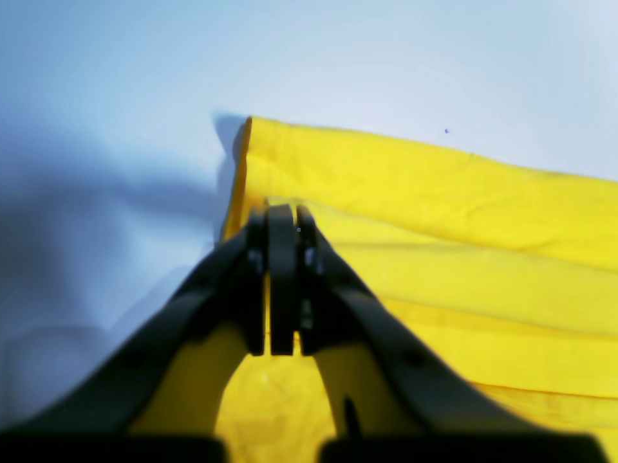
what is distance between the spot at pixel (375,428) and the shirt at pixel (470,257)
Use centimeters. My estimate is 16.7 centimeters.
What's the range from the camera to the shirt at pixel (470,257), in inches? The shirt at pixel (470,257) sits about 8.3 inches away.
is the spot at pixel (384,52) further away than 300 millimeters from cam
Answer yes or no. No
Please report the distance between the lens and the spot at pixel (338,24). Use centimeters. About 21.7 centimeters.
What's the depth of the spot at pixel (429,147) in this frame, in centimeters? 22.2 centimeters or so.
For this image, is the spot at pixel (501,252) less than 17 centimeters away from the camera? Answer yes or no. No
